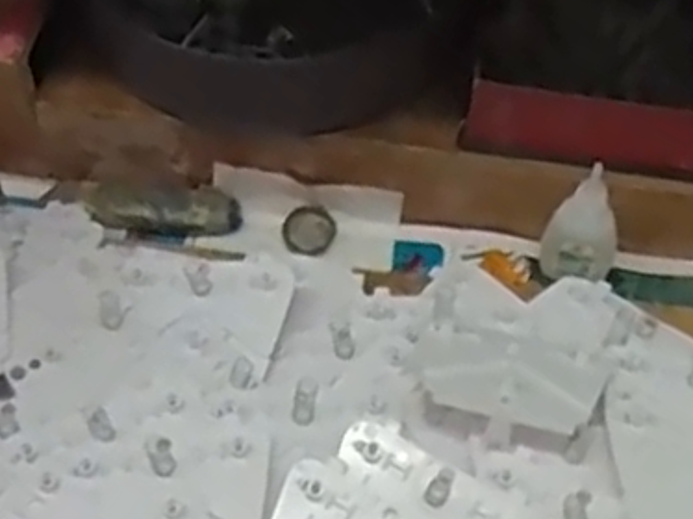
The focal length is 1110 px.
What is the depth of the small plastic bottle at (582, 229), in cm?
54.4
